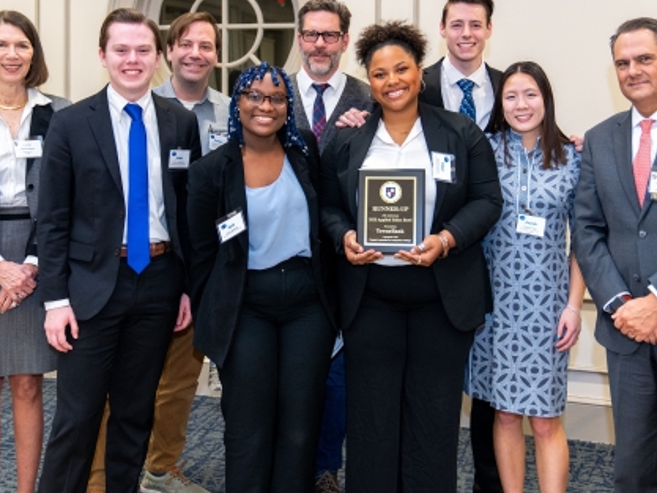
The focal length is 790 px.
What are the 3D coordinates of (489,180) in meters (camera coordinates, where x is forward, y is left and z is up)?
(2.63, -0.53, 0.22)

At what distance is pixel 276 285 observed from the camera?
8.44 feet

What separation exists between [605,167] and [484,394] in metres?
0.91

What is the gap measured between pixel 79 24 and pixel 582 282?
3730 millimetres

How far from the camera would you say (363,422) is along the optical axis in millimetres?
2693

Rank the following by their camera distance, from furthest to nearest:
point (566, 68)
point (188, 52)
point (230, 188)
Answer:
1. point (566, 68)
2. point (188, 52)
3. point (230, 188)

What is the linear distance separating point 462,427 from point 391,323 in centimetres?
199

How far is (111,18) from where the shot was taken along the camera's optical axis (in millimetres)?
2649

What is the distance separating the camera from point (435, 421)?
2.65 meters

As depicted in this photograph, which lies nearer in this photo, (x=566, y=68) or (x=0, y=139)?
(x=0, y=139)

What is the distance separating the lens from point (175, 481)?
342 centimetres

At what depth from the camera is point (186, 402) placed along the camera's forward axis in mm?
3481

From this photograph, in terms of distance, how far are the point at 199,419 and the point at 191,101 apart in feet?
6.41

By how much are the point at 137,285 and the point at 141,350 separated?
9.3 inches

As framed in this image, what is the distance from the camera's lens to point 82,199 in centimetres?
260

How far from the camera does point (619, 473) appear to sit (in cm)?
266

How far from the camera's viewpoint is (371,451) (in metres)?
2.69

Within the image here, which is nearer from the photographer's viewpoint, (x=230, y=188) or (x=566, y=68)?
(x=230, y=188)

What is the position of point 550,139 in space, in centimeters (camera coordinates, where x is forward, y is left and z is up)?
(273, -77, 37)

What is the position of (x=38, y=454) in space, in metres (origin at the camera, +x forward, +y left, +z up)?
(2.90, 1.04, -0.75)

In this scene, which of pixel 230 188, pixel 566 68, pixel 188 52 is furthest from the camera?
pixel 566 68

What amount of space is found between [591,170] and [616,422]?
33.1 inches
